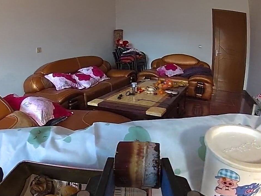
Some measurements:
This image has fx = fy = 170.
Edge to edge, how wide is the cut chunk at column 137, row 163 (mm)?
30

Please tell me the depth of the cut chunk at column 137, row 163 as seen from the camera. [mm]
106

